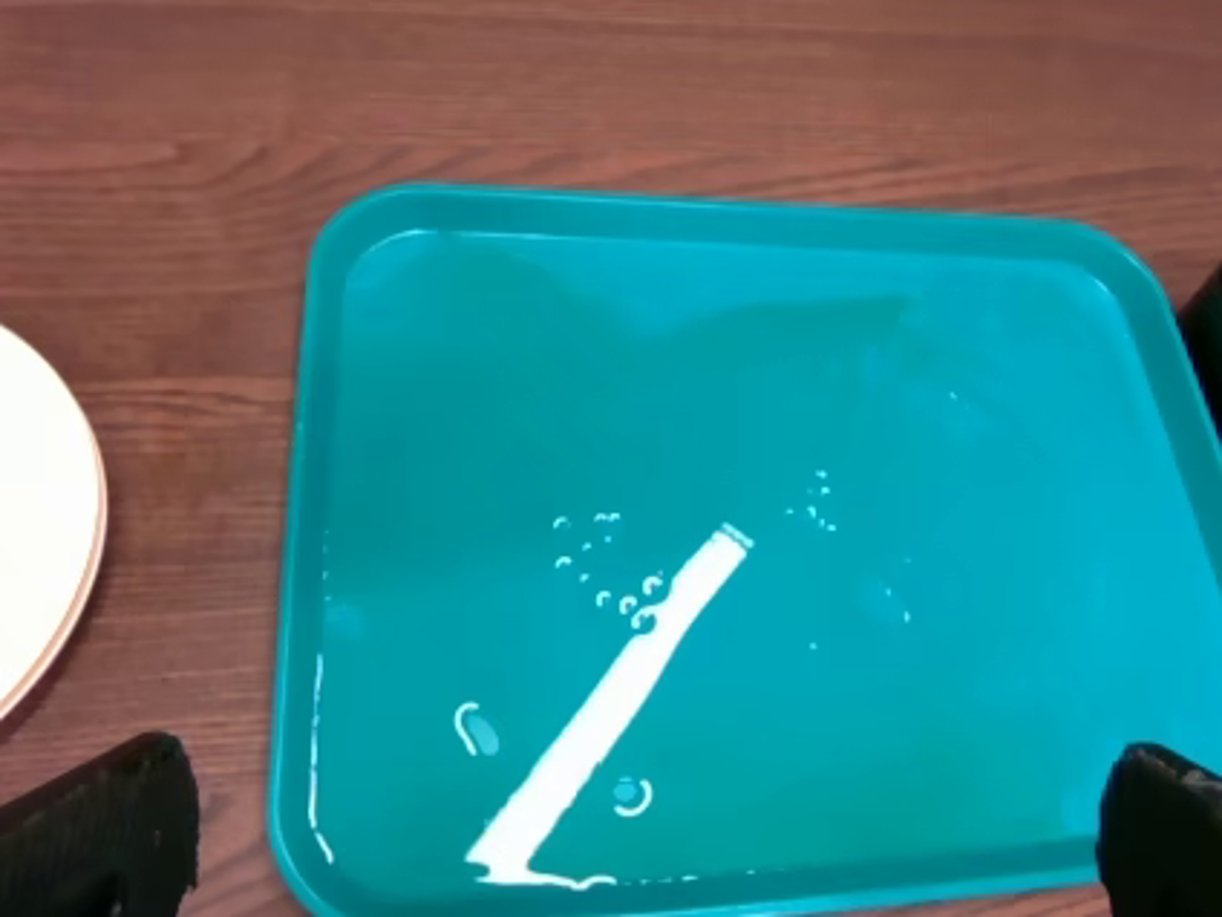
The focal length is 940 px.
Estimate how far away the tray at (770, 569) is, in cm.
40.8
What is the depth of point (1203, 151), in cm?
54.9
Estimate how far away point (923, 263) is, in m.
0.467
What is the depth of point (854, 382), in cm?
42.9
